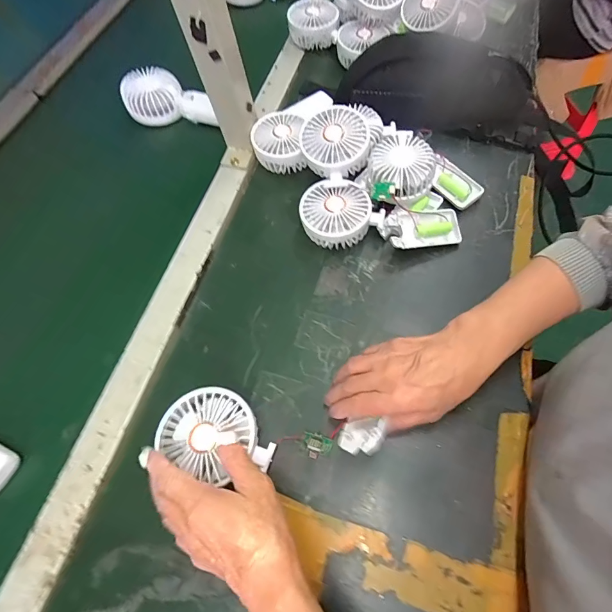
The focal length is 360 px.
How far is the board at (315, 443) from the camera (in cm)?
35.3
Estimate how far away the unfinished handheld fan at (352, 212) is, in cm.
45.9
